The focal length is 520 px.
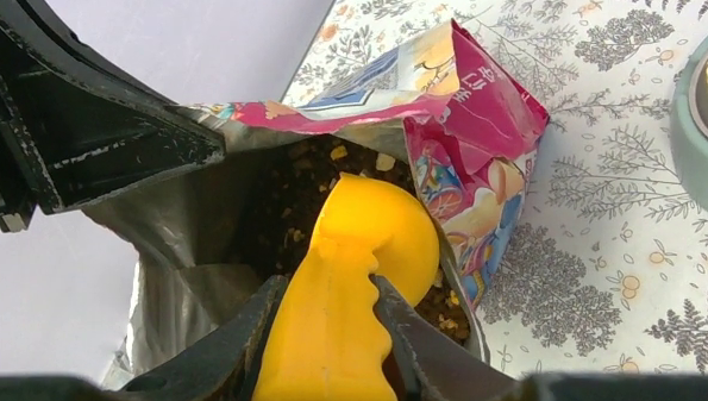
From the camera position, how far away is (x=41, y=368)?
2.484 feet

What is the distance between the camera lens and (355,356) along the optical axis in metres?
0.09

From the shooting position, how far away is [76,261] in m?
0.75

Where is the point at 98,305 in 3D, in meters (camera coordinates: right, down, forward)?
(-0.406, 0.166, 0.787)

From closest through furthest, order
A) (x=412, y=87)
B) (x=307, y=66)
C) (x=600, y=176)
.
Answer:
(x=412, y=87), (x=600, y=176), (x=307, y=66)

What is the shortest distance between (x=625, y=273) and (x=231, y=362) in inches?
14.26

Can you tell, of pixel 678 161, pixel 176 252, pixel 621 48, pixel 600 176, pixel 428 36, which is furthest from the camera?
pixel 621 48

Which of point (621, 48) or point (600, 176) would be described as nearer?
point (600, 176)

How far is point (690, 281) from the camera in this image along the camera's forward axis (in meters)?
0.35

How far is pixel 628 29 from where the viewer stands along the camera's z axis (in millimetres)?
453

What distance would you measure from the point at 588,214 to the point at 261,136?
0.922ft

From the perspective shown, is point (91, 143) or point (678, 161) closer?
point (91, 143)

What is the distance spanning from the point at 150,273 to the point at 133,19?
569 millimetres

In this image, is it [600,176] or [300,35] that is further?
[300,35]

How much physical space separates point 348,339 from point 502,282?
36.5 centimetres

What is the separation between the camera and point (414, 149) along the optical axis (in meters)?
0.23

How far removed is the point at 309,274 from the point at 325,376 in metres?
0.05

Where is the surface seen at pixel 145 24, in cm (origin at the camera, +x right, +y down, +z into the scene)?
(-29.6, -25.0, 72.4)

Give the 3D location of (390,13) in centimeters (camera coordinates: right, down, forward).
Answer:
(4.7, -24.6, 69.2)

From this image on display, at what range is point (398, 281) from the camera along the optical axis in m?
0.18

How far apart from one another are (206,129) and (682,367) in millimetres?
322

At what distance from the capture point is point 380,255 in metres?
0.18

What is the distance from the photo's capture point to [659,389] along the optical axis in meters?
0.03
